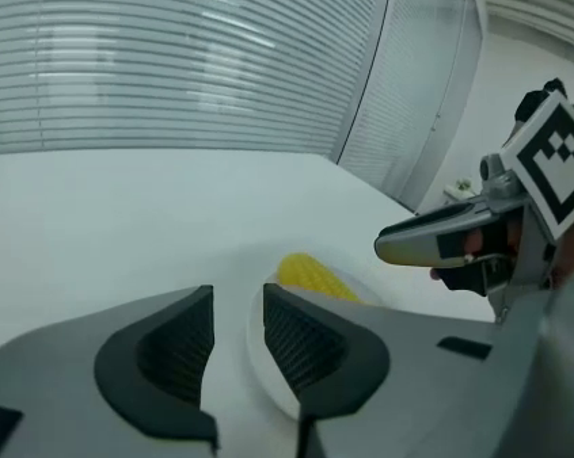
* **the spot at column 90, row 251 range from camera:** 146 mm.
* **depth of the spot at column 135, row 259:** 166 mm.
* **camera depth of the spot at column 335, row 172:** 581 mm.
